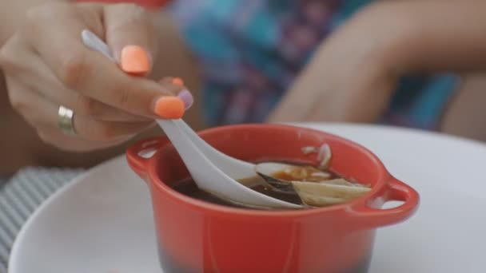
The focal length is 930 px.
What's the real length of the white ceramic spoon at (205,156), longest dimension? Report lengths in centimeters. 13 centimeters.
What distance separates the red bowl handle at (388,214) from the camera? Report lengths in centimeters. 40 centimeters.
